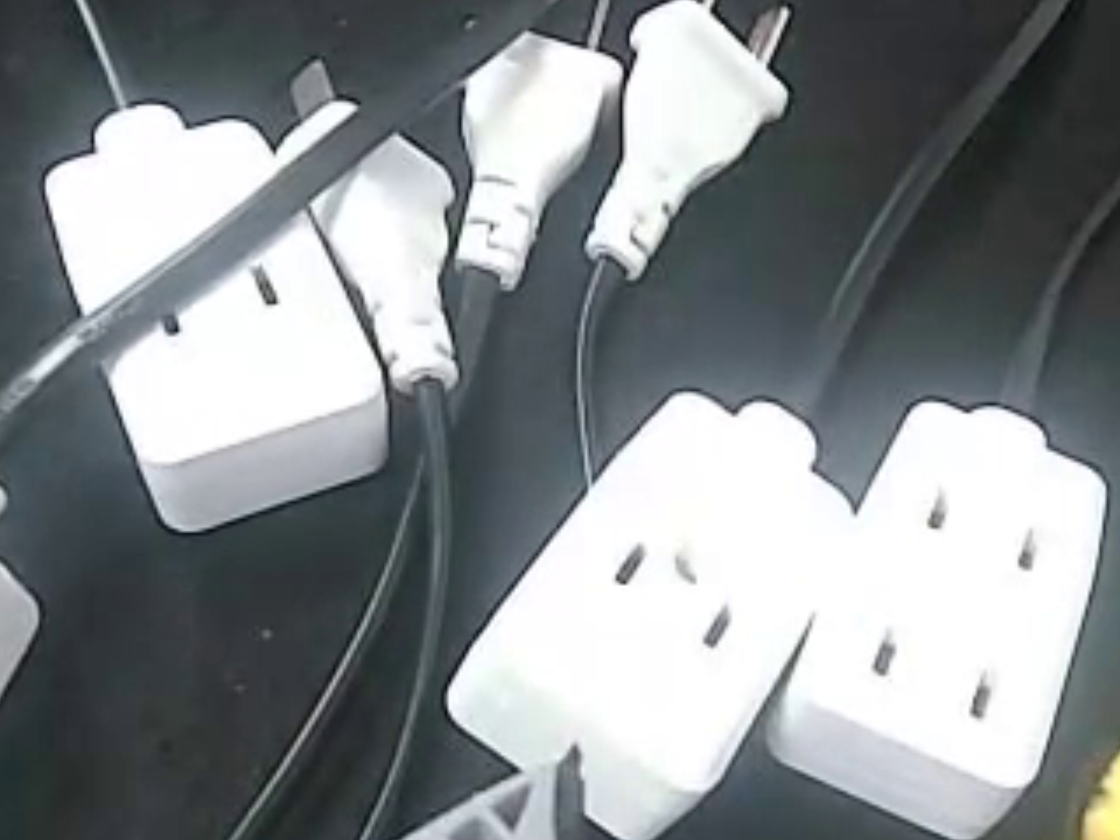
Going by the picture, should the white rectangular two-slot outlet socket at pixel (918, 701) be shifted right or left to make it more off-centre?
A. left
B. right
B

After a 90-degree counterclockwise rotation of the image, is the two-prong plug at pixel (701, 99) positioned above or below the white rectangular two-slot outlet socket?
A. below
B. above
A

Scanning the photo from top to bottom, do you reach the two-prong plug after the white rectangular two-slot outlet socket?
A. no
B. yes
A

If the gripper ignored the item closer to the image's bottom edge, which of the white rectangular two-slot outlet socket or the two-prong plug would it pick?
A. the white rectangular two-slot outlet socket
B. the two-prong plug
B

